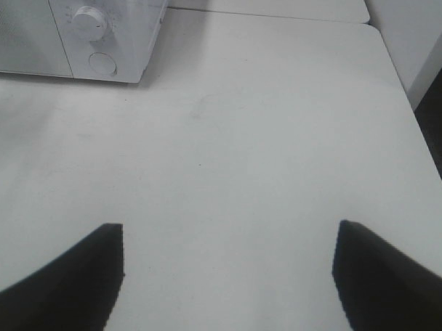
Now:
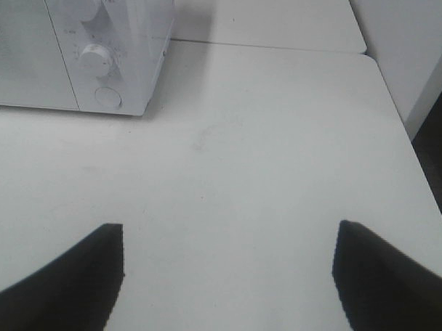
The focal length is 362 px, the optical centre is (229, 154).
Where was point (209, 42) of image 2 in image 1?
[208, 10]
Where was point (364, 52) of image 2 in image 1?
[367, 22]
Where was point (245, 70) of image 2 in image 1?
[244, 38]
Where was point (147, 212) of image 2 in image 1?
[144, 180]
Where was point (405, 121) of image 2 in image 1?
[408, 90]
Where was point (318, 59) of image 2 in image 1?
[320, 29]
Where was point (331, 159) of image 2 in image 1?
[331, 129]
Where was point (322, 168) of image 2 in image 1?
[321, 138]
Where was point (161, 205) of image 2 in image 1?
[157, 173]
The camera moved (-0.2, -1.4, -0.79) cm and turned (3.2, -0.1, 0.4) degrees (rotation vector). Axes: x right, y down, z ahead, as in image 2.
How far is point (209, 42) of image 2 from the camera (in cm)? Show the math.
Same point in image 1: (208, 10)
Lens distortion: small
Corrected for the turn = (208, 10) rotated by (-3.2, 0.1, -0.4) degrees = (208, 33)
Shift in y = 33 - 42 = -9 px, too small to triangulate
Depth by eye ≈ 71.9 cm
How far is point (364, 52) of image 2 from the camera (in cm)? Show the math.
Same point in image 1: (367, 22)
Lens distortion: small
Corrected for the turn = (367, 22) rotated by (-3.2, 0.1, -0.4) degrees = (364, 43)
Shift in y = 43 - 52 = -9 px, too small to triangulate
Depth by eye ≈ 73.6 cm
